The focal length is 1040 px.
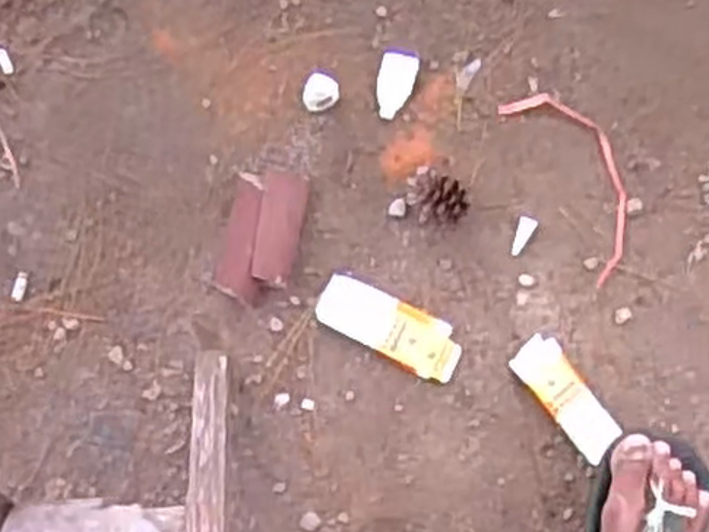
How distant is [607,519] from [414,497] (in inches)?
7.55

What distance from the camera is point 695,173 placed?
3.171 feet

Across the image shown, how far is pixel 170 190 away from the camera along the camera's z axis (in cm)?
95.6

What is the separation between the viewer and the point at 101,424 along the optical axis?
0.944 metres

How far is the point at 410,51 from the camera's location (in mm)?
961

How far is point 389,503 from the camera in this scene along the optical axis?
0.950m

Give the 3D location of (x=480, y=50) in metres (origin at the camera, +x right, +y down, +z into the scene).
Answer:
(0.118, -0.201, 0.971)

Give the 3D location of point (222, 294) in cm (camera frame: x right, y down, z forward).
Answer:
(-11.9, 2.6, 94.9)

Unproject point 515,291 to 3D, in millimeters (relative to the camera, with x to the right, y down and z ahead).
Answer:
(150, 24, 961)

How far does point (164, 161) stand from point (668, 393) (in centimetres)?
51.4

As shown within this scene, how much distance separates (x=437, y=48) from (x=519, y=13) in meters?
0.085

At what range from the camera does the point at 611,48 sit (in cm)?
97.2

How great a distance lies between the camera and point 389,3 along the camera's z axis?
0.967 m

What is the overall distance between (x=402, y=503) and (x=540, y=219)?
0.959ft

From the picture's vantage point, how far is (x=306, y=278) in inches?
37.54

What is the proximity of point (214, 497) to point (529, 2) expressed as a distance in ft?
1.752

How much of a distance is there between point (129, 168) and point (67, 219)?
7.1cm

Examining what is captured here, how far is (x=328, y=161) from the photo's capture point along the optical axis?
37.76 inches
